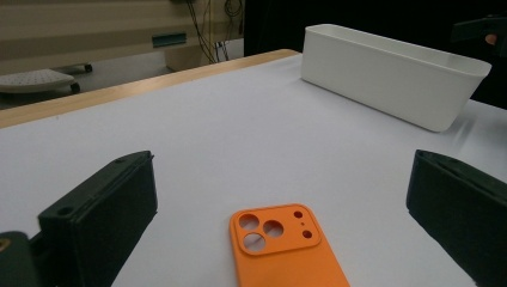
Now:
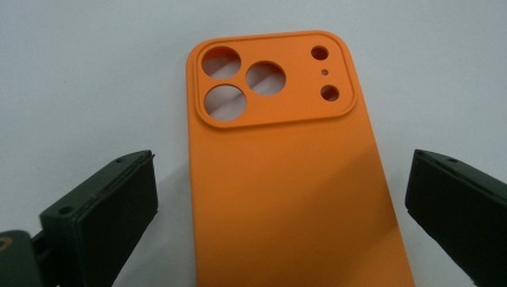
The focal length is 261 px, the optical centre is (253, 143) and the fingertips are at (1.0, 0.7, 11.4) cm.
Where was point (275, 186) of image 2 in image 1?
out of view
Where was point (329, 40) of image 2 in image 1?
[301, 207]
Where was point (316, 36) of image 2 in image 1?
[294, 206]
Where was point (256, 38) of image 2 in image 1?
[265, 208]
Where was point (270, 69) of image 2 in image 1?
[274, 224]
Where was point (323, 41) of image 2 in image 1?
[298, 208]
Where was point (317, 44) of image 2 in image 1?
[296, 210]
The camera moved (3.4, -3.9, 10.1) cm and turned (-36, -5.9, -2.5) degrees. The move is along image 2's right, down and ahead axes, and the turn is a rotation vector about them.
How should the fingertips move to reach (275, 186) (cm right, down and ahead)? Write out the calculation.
Same point in image 1: out of view, so can't triangulate
Depth: about 10.0 cm
Right of the camera = (x - centre x) * depth / focal length = (275 - 253) * 10.0 / 261 = 0.8 cm
Down from the camera = (y - centre y) * depth / focal length = (186 - 143) * 10.0 / 261 = 1.6 cm
Offset = (right, down, depth) - fingertips = (0.8, 1.6, 10.0) - (1.0, 0.7, 11.4) = (-0.2, 0.9, -1.4) cm
Would the fingertips close on that exact spot? yes
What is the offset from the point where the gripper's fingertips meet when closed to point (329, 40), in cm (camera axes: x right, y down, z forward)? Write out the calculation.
Same point in image 1: (301, 207)
Lens distortion: small
Without the rotation = (301, 207) rotated by (36, 5.9, 2.5) degrees = (334, 39)
Disparity in x = 334 - 329 = 5 px, too small to triangulate
Depth: about 12.0 cm
Right of the camera = (x - centre x) * depth / focal length = (329 - 253) * 12.0 / 261 = 3.5 cm
Down from the camera = (y - centre y) * depth / focal length = (40 - 143) * 12.0 / 261 = -4.7 cm
Offset = (right, down, depth) - fingertips = (3.5, -4.7, 12.0) - (1.0, 0.7, 11.4) = (2.5, -5.4, 0.6) cm
Would the fingertips close on that exact spot? no
